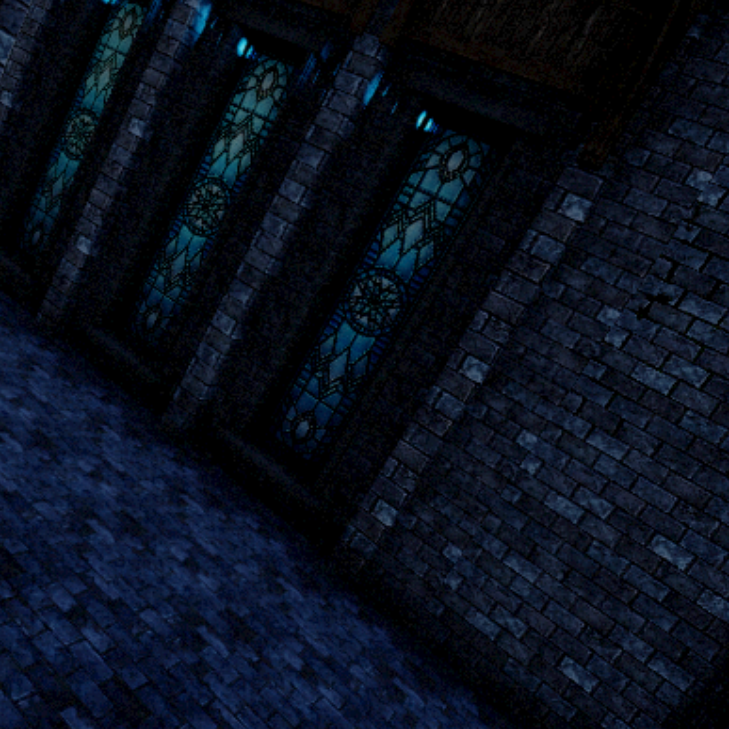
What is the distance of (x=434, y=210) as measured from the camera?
24.8 feet

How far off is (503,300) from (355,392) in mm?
2192

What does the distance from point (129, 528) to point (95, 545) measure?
1.74 ft

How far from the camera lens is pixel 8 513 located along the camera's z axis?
4.94 m

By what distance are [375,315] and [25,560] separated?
4832 mm

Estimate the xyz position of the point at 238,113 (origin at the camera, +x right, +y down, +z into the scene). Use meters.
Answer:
(-1.86, -3.65, 8.52)

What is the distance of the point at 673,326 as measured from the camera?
6338mm

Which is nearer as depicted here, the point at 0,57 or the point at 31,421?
the point at 0,57

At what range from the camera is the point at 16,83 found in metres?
9.39

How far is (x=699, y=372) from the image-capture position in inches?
246

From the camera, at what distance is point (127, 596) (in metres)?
4.90

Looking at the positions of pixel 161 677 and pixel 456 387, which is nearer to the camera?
pixel 161 677

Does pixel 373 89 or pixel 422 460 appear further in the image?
pixel 373 89

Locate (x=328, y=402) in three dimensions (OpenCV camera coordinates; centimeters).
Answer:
(-52, 48, 794)

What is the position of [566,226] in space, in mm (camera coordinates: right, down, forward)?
(2023, -1434, 6600)

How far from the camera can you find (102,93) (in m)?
9.39

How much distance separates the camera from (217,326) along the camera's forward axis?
7938mm

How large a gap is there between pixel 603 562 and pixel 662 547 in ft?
1.77

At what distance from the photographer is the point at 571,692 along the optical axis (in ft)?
21.4

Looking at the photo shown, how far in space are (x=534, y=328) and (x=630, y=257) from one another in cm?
113

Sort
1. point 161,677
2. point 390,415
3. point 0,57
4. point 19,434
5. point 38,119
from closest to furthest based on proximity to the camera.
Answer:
point 0,57, point 161,677, point 19,434, point 390,415, point 38,119

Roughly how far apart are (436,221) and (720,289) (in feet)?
9.78

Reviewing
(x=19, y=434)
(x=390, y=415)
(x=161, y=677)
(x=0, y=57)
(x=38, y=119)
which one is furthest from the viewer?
(x=38, y=119)
